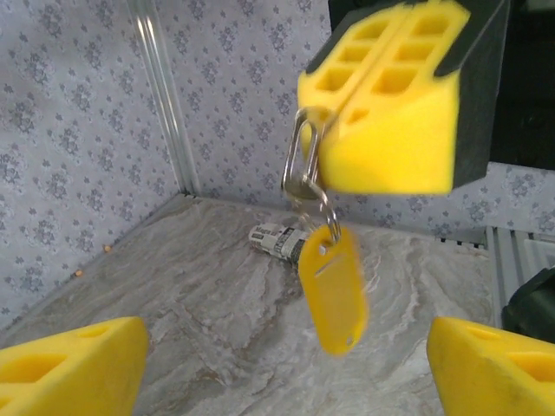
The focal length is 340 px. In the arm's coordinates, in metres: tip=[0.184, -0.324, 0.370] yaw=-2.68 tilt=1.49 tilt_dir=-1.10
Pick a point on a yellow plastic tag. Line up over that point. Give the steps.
Yellow plastic tag: pixel (331, 290)
Spot straight below the gripper: below the picture
Offset right in the picture ≈ 0.013 m
Offset up in the picture ≈ 0.006 m
Picture right, in the arm's axes = (cos(yaw), sin(yaw)) = (cos(-2.68), sin(-2.68)) = (-0.895, -0.445)
Picture up, in the arm's axes = (-sin(yaw), cos(yaw)) = (0.445, -0.895)
Move = offset right · picture right + offset up · picture up = 0.013 · (-0.895, -0.445) + 0.006 · (0.445, -0.895) = (-0.009, -0.011) m
New position = tip + move = (0.184, -0.324) + (-0.009, -0.011) = (0.175, -0.335) m
Distance to move = √((-0.009)² + (-0.011)²) = 0.014 m
Lined up already (within 0.02 m)? 0.014 < 0.02, so yes
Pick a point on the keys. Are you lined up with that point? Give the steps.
Keys: pixel (305, 165)
Spot straight below the gripper: below the picture
Offset right in the picture ≈ 0.009 m
Offset up in the picture ≈ 0.021 m
Picture right, in the arm's axes = (cos(yaw), sin(yaw)) = (cos(-2.68), sin(-2.68)) = (-0.895, -0.445)
Picture up, in the arm's axes = (-sin(yaw), cos(yaw)) = (0.445, -0.895)
Move = offset right · picture right + offset up · picture up = 0.009 · (-0.895, -0.445) + 0.021 · (0.445, -0.895) = (0.001, -0.023) m
New position = tip + move = (0.184, -0.324) + (0.001, -0.023) = (0.185, -0.347) m
Distance to move = √(0.001² + (-0.023)²) = 0.023 m
Lined up (within 0.02 m)? 0.023 ≥ 0.02, so no
